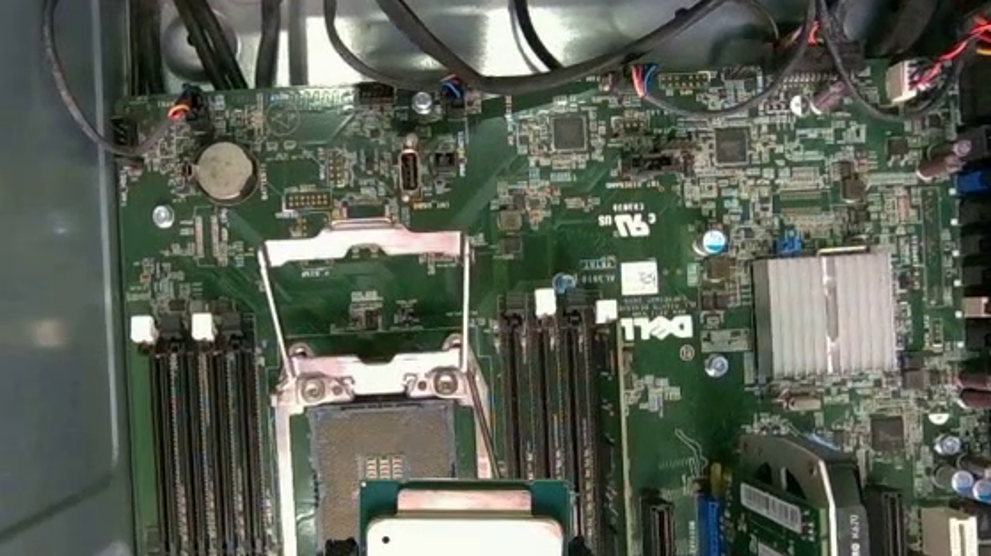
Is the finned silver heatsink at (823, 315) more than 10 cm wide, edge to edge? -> Nope.
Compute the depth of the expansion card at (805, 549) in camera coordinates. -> Around 19.0 cm.
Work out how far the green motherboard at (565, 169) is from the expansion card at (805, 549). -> Somewhere around 14.2 cm.
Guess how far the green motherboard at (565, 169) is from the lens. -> Looks like 25.2 cm.
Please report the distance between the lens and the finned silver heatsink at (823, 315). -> Its depth is about 24.1 cm.
